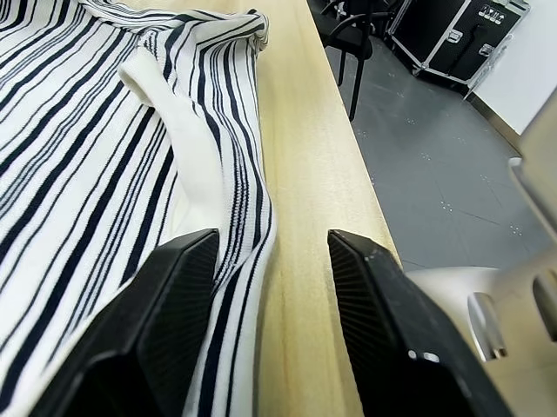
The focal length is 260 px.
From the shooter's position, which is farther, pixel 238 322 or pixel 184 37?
pixel 184 37

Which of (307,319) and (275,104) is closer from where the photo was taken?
(307,319)

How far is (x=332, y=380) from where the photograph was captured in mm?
91

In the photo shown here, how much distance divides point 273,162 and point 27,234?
0.367ft

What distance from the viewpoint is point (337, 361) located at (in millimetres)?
96

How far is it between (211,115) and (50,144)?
3.02 inches

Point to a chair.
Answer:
(353, 39)

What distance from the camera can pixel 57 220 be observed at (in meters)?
0.10

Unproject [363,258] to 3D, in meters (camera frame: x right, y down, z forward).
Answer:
(0.022, 0.009, 0.070)

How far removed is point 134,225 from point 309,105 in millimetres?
162

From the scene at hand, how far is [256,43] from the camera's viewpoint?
0.747 ft

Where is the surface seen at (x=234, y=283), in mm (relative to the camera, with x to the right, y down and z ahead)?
(-17, 22, 97)

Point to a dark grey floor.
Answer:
(435, 148)

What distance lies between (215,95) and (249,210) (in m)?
0.10

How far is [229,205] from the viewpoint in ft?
0.38

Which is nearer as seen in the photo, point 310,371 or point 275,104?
point 310,371

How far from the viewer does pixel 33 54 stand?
151 millimetres

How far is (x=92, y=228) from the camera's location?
101 mm

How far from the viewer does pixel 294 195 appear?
14.0 centimetres
